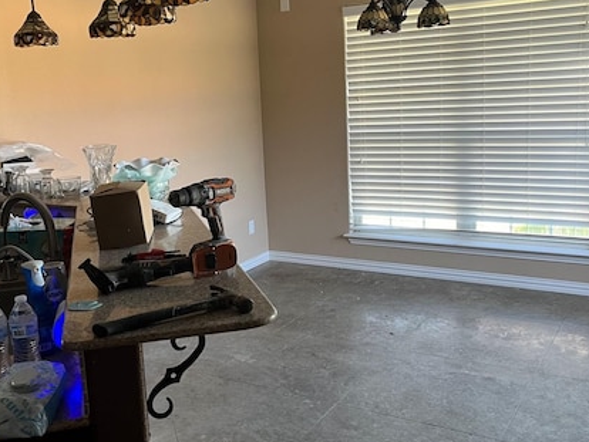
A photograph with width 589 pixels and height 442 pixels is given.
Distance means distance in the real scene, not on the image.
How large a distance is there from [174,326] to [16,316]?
458 millimetres

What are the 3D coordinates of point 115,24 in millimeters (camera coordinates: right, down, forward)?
(-832, -914, 2896)

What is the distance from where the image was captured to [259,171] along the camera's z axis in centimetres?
570

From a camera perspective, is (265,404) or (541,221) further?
(541,221)

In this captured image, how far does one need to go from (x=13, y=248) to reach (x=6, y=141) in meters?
1.76

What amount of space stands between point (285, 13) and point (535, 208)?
2546mm

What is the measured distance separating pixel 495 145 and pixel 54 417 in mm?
4104

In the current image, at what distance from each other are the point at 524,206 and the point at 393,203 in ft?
3.33

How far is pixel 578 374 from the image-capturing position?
3.51 m

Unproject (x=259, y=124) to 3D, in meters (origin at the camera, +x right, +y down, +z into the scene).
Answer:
(-0.31, -0.86, 5.65)

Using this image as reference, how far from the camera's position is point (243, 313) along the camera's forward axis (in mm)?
1442

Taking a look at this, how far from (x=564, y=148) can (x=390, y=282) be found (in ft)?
5.31

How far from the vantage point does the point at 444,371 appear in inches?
141

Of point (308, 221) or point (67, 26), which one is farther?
point (308, 221)

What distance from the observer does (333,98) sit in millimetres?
5325

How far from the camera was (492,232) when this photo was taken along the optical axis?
4989mm

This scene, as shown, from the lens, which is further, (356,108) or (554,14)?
(356,108)

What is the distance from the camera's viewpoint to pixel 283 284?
5202 millimetres

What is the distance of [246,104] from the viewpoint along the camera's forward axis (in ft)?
18.0

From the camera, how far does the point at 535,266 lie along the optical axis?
486 cm

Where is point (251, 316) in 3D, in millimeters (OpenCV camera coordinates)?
(-98, 211, 1428)

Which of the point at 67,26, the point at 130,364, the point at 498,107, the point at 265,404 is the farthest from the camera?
the point at 498,107

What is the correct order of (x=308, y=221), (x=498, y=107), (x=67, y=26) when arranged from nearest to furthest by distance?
1. (x=67, y=26)
2. (x=498, y=107)
3. (x=308, y=221)
